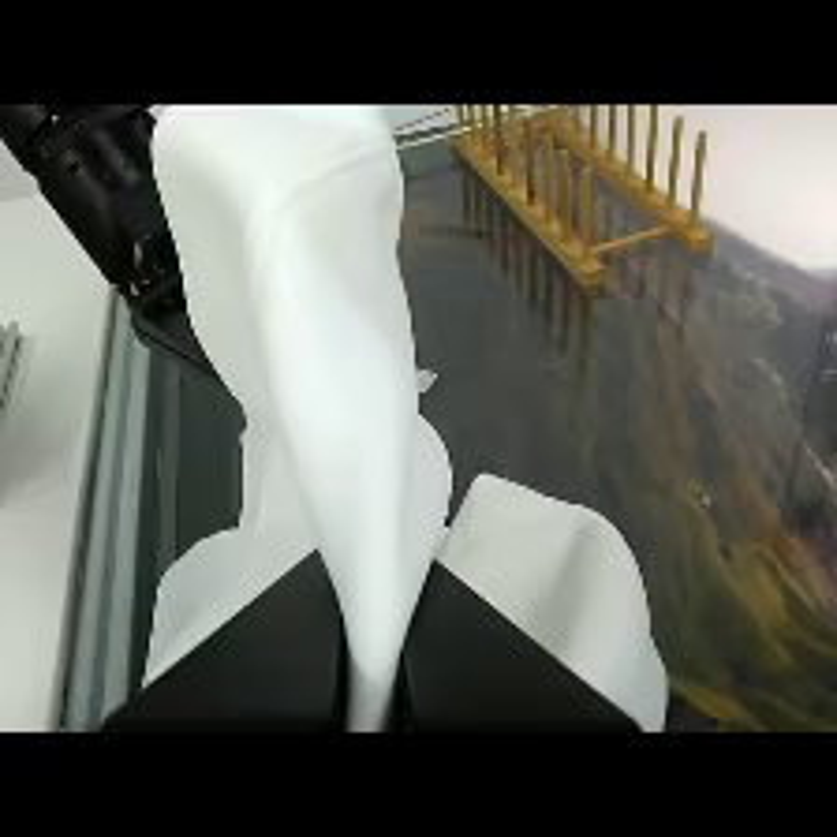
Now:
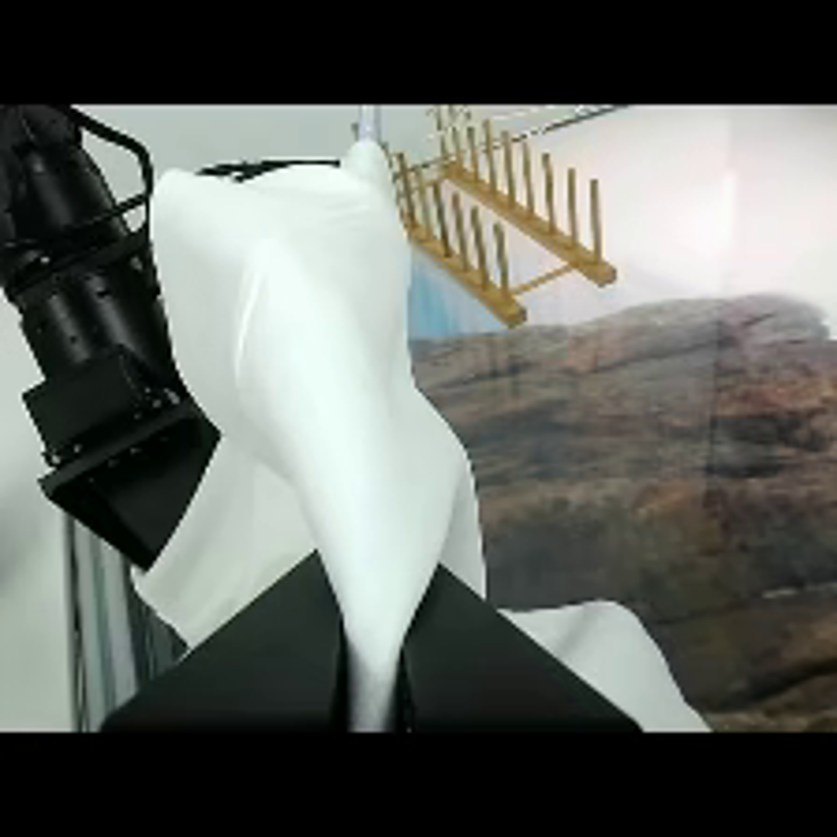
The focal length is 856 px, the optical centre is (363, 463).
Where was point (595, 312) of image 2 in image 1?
[683, 275]
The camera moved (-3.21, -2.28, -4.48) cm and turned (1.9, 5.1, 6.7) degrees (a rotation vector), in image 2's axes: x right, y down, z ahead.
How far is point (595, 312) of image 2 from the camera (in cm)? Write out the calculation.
In image 1: (683, 275)
Lens distortion: small
Corrected for the turn = (683, 275) rotated by (-1.9, -5.1, -6.7) degrees = (576, 279)
Disparity in y = 279 - 312 = -33 px
Pixels from centre = 279 - 463 = -184 px
Depth = (focal length × move down - pixels from centre × move ahead) / disparity = (856 × (-2.28) - (-184) × (-4.48)) / (-33) = (-1951.68 - 824.32) / (-33) = -2776 / (-33) = 84.1 cm
